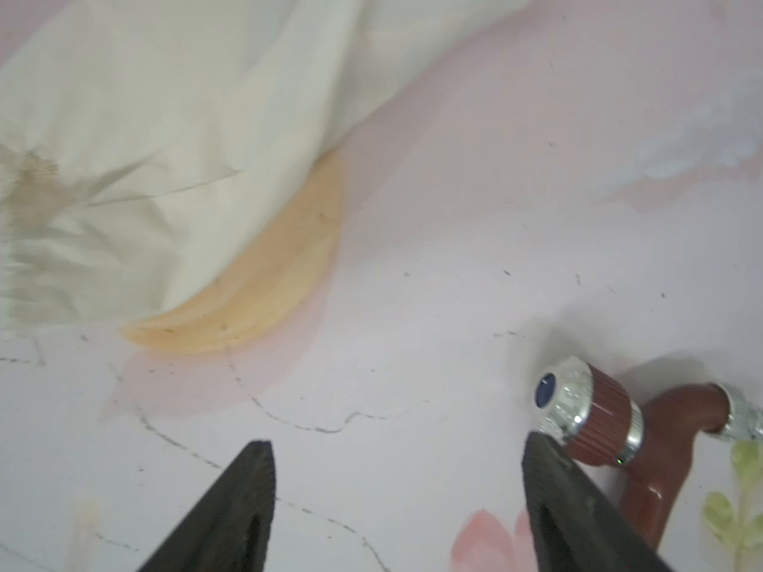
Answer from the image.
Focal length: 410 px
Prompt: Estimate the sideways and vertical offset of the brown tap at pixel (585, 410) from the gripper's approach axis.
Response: Right 7.8 cm and down 5.1 cm.

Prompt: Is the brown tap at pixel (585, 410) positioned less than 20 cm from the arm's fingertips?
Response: Yep.

